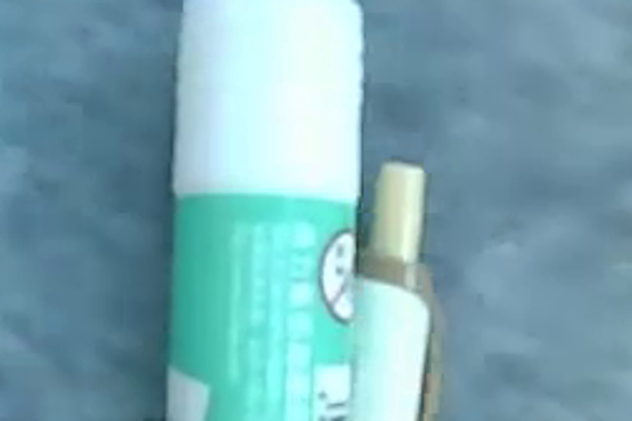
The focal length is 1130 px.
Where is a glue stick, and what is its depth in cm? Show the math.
Pixel: (269, 58)
Opposite edges: (170, 384), (350, 391)
Size in pixels = sqrt((350 - 170)^2 + (391 - 384)^2) = 180 px
Physical size ≈ 1.9 cm
Depth = focal length * physical size / size in pixels = 1130 * 1.9 / 180 = 11.9 cm
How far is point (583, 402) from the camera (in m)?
0.14
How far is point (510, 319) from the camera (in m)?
0.14
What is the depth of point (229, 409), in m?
0.12
